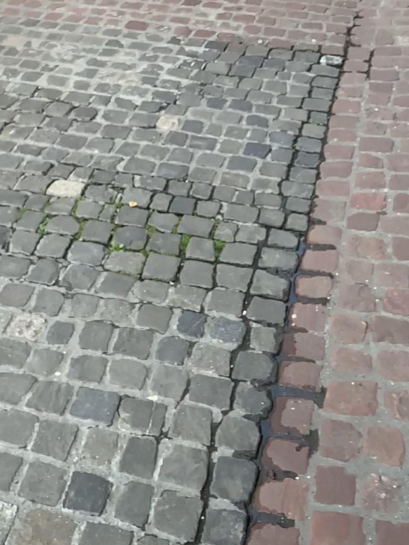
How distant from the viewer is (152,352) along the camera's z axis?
2.03m

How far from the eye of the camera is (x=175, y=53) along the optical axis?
3.42m

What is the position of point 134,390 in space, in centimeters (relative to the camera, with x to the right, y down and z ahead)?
(-17, 28, 193)

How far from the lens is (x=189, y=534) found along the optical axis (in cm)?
165

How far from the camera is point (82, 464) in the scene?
1.75 metres

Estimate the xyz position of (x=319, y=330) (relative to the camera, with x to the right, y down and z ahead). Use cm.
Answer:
(30, 15, 211)

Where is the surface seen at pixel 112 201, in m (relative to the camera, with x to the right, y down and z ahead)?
(-0.30, -0.23, 2.52)

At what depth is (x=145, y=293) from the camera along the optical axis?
220 cm

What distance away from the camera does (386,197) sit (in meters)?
2.56

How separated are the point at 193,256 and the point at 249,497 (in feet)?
2.63

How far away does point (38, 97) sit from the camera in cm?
304

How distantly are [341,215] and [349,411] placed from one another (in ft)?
2.57

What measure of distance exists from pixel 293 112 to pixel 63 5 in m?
1.47

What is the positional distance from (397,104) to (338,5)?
1.11m

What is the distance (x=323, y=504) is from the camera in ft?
5.61

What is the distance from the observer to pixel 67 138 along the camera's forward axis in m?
2.81

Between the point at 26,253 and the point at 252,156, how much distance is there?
909 millimetres
